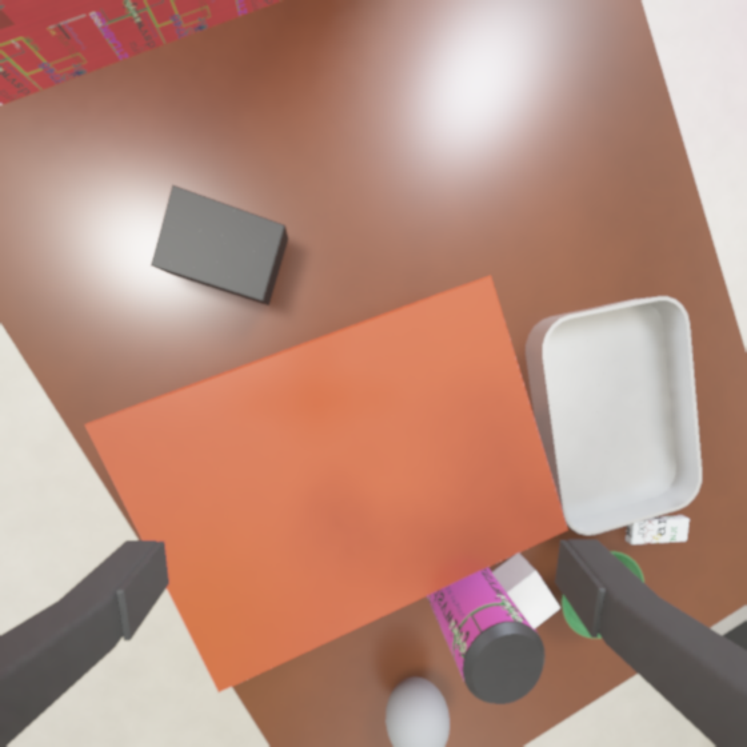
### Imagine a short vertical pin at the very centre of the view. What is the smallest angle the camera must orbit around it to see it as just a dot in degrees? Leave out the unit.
11

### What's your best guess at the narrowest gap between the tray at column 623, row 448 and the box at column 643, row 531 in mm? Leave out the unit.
13

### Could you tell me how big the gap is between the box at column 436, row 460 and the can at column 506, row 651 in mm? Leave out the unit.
8

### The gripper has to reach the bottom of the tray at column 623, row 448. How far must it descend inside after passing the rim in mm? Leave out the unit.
23

